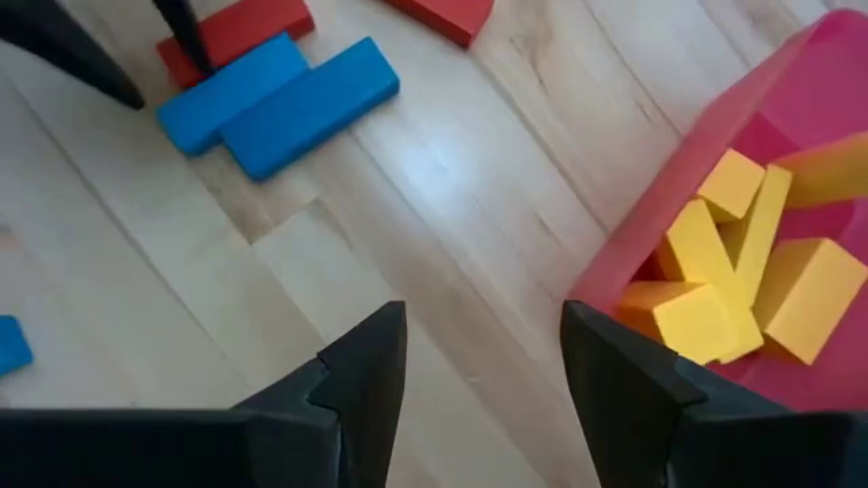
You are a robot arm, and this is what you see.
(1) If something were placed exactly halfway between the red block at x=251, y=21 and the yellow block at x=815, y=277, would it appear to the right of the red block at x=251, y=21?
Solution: yes
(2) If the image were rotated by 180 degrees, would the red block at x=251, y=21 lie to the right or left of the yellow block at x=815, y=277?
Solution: right
